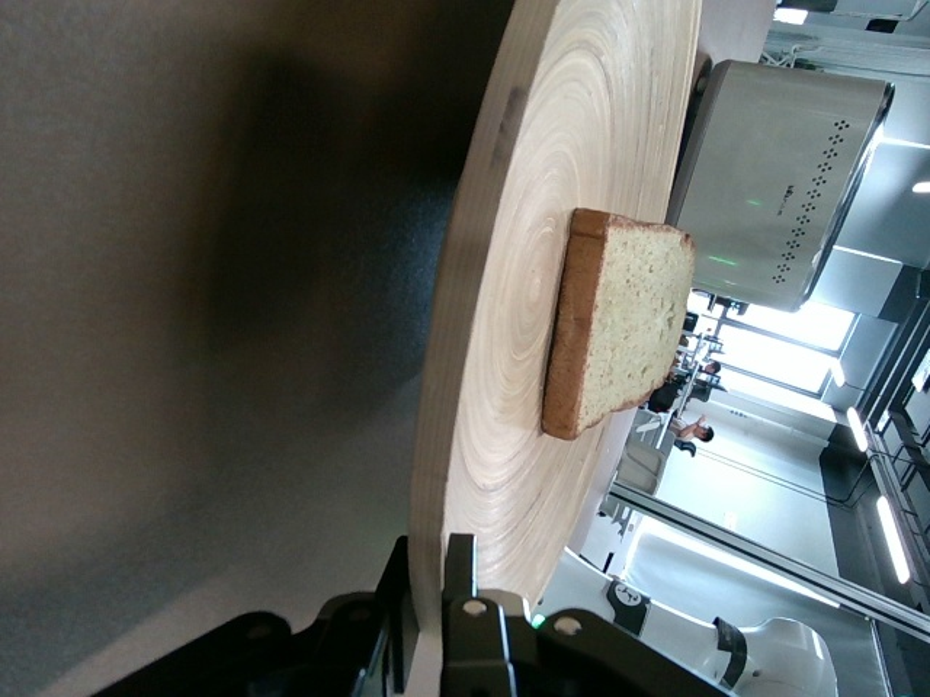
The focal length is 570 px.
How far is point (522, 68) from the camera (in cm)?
10.4
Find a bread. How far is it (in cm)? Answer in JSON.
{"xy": [628, 272], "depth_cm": 21.1}
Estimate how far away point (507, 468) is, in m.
0.196
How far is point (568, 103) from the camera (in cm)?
16.4
